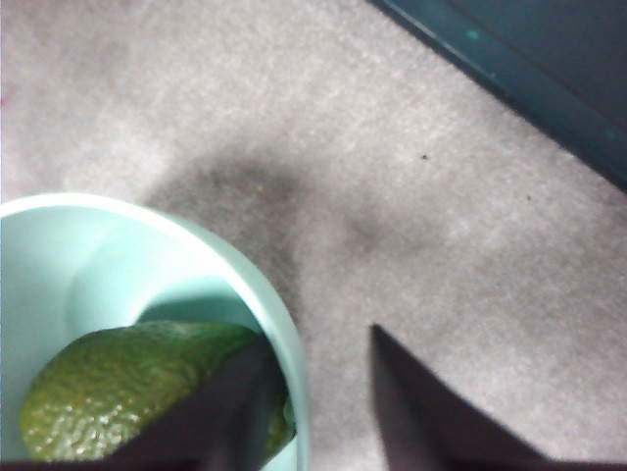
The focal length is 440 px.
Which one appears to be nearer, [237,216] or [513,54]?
[513,54]

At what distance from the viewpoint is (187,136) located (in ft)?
0.52

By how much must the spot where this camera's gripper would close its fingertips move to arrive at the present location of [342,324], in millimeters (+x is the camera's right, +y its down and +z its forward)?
(6, 2, 30)

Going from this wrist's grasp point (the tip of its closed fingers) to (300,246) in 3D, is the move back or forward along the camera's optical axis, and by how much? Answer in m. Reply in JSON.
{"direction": "forward", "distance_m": 0.031}

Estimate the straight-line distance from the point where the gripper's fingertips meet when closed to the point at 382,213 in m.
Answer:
0.05

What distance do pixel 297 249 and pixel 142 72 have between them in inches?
3.32

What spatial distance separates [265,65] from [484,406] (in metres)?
0.14

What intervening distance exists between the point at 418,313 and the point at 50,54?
164 millimetres

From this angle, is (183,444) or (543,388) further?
(543,388)

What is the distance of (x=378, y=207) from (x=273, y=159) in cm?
4.0

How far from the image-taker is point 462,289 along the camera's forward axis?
14.5 centimetres

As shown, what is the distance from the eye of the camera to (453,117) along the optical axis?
0.14m

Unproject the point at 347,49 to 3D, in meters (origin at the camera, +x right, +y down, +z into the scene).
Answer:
(0.008, -0.060, 0.145)

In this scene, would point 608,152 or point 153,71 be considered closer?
point 608,152

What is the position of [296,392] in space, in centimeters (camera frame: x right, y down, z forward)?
(-0.6, 3.6, 9.9)

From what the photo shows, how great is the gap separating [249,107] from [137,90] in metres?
0.04

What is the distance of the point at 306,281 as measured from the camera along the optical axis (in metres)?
0.15

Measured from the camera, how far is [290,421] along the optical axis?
0.12 meters

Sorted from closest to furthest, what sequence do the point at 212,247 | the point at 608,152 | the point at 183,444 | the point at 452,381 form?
1. the point at 183,444
2. the point at 212,247
3. the point at 608,152
4. the point at 452,381

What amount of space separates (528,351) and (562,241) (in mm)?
37

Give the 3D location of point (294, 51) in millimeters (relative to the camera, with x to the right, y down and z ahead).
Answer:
(-9, -61, 148)

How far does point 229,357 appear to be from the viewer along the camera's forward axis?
12.5cm

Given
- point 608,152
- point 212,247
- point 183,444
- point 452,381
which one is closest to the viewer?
point 183,444

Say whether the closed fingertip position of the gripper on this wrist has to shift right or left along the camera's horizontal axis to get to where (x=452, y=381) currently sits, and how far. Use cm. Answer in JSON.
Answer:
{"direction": "right", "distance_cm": 4.3}

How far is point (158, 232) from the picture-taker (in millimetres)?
152

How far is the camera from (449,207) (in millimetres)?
143

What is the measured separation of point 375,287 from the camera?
150 millimetres
